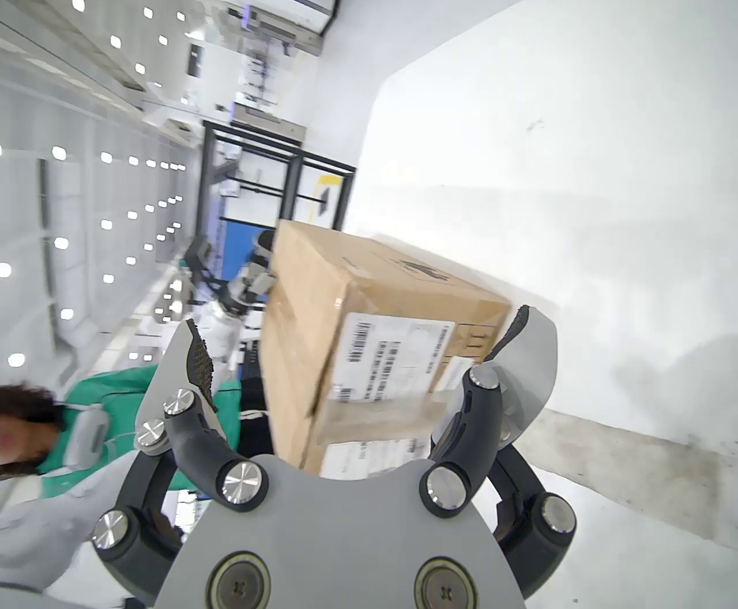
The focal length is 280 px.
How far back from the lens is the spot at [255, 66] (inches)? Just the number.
172.9
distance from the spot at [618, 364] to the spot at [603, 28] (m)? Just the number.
0.246
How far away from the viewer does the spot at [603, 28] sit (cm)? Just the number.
17.3
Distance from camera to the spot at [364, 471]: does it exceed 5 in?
Yes
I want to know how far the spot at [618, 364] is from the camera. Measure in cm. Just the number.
16.5
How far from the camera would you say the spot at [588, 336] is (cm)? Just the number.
18.4
